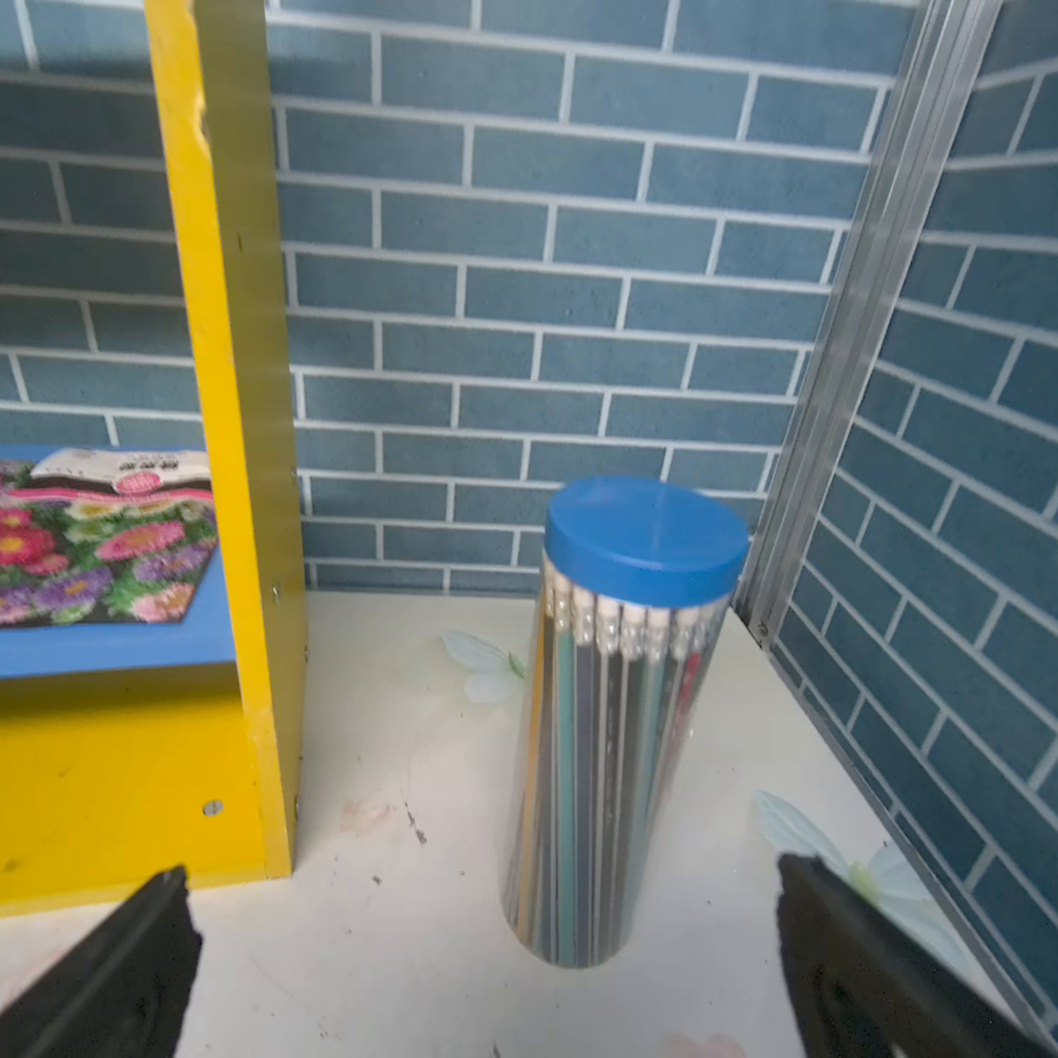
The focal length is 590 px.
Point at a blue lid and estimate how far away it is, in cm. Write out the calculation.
Pixel: (647, 539)
Edges: (546, 523), (744, 560)
Size in pixels = sqrt((744 - 546)**2 + (560 - 523)**2) = 201 px
Physical size ~ 6.3 cm
Depth = focal length * physical size / size in pixels = 590 * 6.3 / 201 = 18.5 cm
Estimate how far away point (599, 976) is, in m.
0.276
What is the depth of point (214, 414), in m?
0.199
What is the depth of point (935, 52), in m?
0.384
